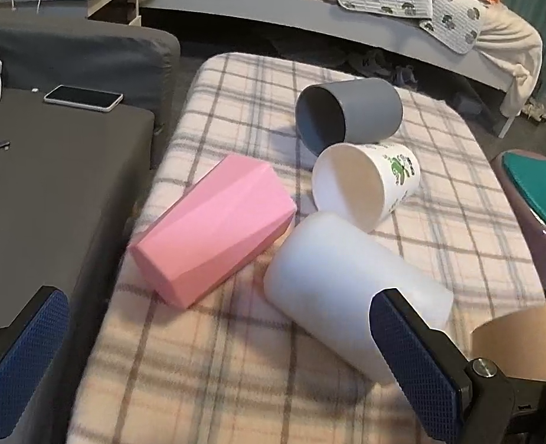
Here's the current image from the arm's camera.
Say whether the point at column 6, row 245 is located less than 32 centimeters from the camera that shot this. No.
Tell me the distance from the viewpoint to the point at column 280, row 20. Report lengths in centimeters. Roughly 123.9 centimeters.
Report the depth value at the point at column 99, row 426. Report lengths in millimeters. Roughly 163 millimeters.
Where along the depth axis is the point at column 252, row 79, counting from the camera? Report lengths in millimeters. Roughly 431 millimeters.
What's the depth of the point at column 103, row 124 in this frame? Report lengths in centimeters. Roughly 61.2 centimeters.
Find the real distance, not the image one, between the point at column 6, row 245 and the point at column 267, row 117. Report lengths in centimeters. Roughly 39.9 centimeters.
